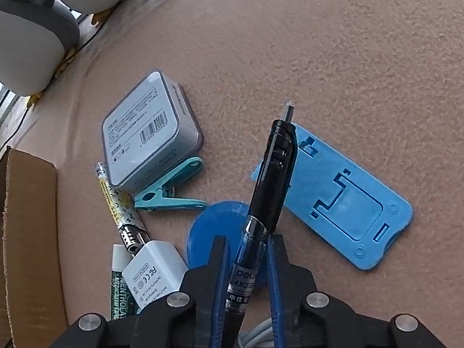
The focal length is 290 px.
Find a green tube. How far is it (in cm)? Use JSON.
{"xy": [115, 289], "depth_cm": 16.6}
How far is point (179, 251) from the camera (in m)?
0.168
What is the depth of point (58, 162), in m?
0.282
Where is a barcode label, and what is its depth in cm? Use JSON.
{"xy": [148, 129], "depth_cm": 17.7}
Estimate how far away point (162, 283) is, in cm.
14.0
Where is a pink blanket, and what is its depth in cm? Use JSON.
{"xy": [409, 30], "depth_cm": 13.7}
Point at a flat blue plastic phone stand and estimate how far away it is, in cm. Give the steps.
Position in the image: (333, 202)
Edges: (312, 229), (358, 166)
Span in pixels = √((358 − 312)² + (229 − 166)²) = 78 px
True span ≈ 3.6 cm
Distance = focal length × true span / span in pixels = 290 × 3.6 / 78 = 13.4 cm
